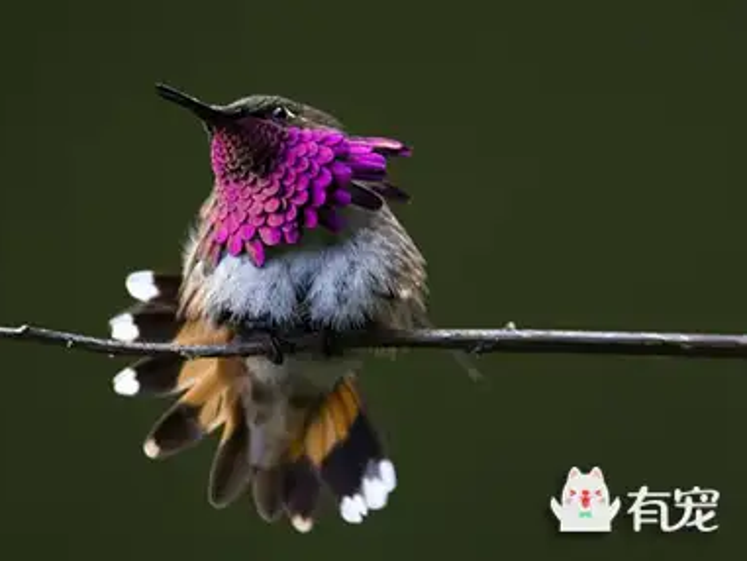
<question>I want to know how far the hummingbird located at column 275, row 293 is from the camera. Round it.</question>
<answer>Roughly 30 centimeters from the viewpoint.</answer>
